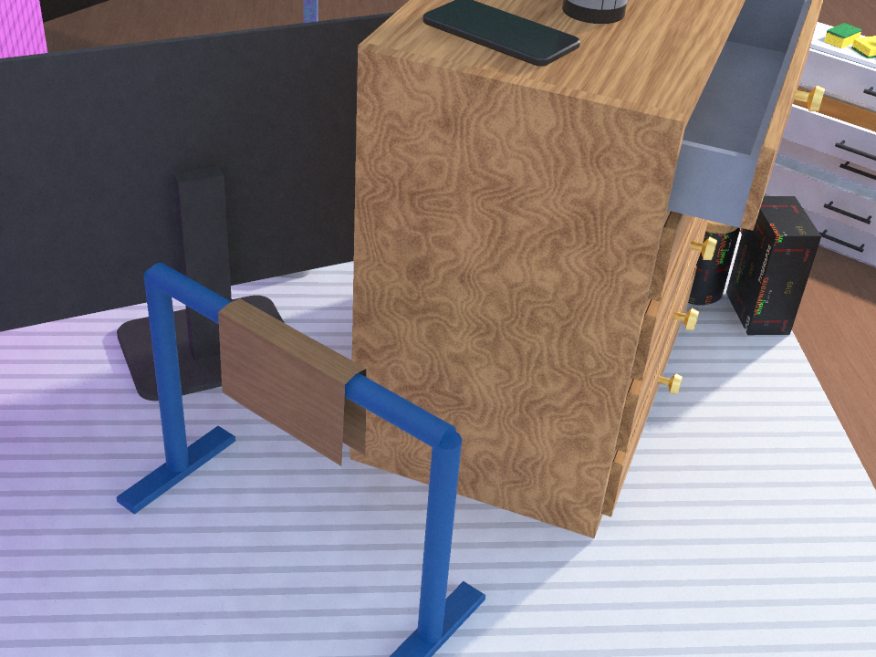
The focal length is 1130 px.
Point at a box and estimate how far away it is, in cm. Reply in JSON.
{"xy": [773, 266], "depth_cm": 155.9}
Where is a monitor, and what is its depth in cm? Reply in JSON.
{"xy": [176, 175], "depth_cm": 134.5}
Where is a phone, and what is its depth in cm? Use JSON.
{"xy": [502, 31], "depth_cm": 108.9}
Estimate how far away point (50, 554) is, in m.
1.237
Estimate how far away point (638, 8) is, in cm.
117.9
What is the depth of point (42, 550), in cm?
124.0
